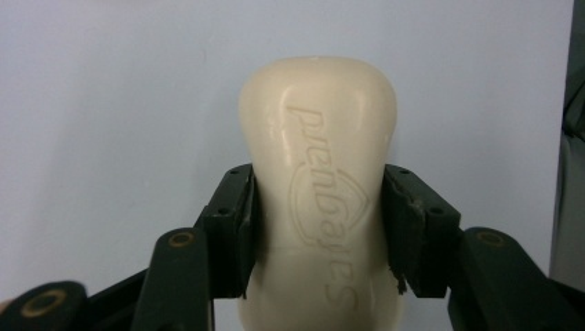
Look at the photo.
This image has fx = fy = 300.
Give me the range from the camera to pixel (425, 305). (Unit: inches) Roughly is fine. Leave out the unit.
5
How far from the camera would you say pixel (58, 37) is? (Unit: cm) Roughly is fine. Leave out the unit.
16
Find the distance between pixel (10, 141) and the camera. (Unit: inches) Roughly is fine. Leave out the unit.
6
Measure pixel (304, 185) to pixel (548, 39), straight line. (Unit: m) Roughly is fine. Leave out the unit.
0.17
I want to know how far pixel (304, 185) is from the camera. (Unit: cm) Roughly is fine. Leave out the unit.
8
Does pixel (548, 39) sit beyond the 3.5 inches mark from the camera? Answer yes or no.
Yes
